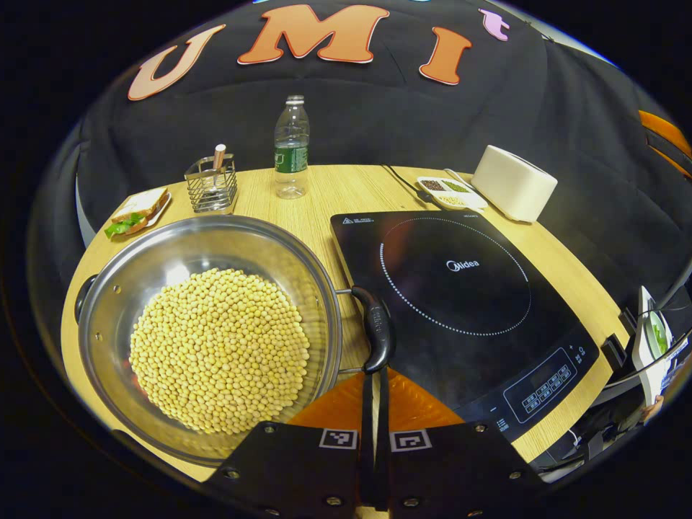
the induction cooktop seen at [460, 295] camera range: 21.1 cm
nearer item, the surface at [332, 409] vs the surface at [458, 241]: the surface at [332, 409]
closer to camera (the surface at [326, 293] vs the surface at [349, 104]): the surface at [326, 293]
pot position in the image: [207, 328]
